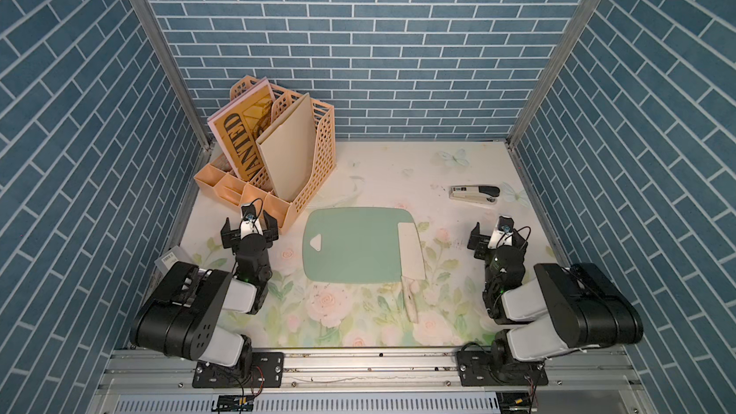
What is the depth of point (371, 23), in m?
0.925
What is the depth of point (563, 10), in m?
0.900
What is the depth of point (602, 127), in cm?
84.0
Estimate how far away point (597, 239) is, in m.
0.861
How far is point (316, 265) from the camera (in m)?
0.918
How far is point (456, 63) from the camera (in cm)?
102.6
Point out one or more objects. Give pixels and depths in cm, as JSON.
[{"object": "aluminium front rail", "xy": [314, 372], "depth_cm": 77.2}, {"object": "yellow wanted poster book", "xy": [237, 125], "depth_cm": 92.3}, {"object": "beige folder", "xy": [287, 148], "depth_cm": 95.7}, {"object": "peach plastic file organizer", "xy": [247, 82], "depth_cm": 104.8}]
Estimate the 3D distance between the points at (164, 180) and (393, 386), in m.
0.856
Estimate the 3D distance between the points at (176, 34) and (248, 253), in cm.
69.4
